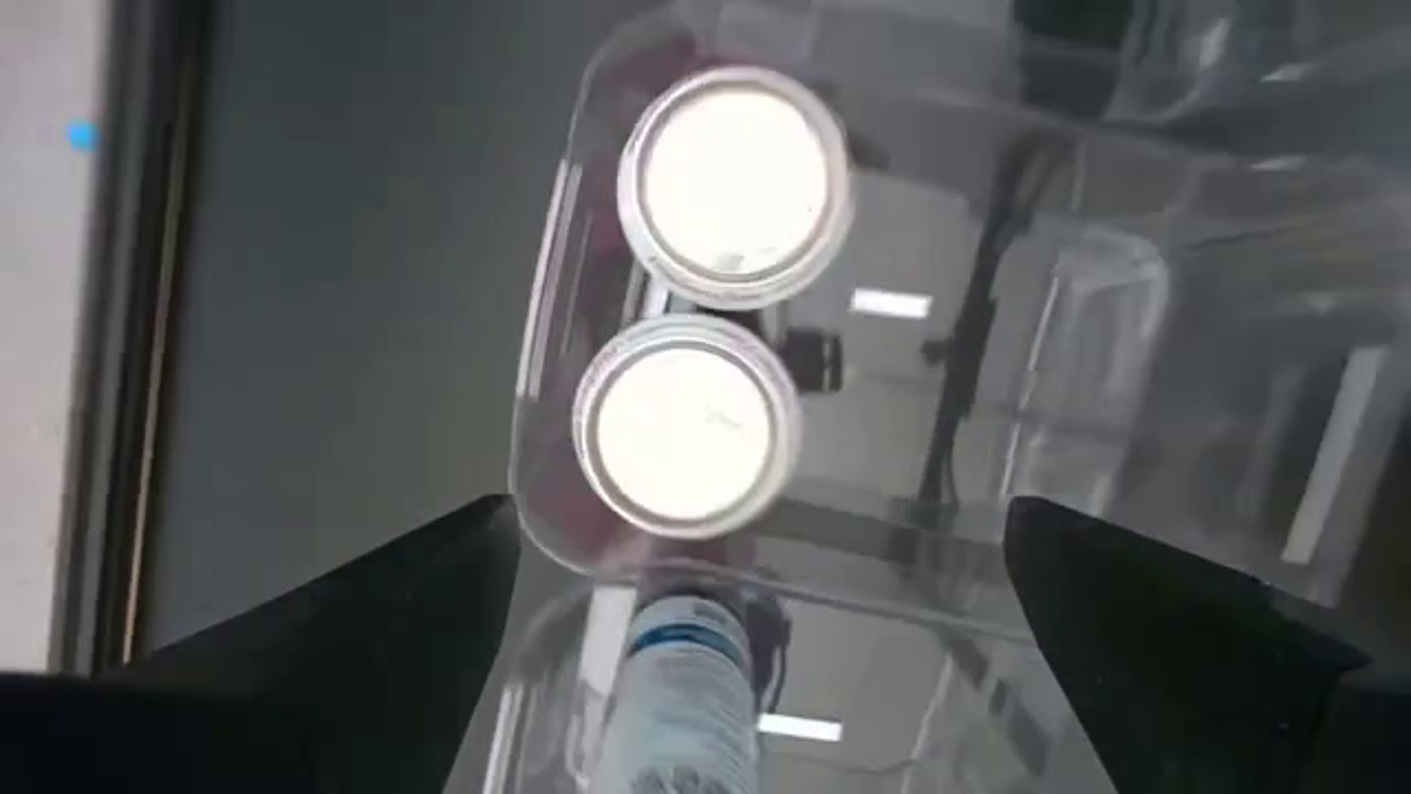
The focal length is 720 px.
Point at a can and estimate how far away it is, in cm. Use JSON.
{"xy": [733, 166], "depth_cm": 18.2}
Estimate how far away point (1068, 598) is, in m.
0.095
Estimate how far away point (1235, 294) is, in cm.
31.2
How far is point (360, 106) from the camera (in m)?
0.305
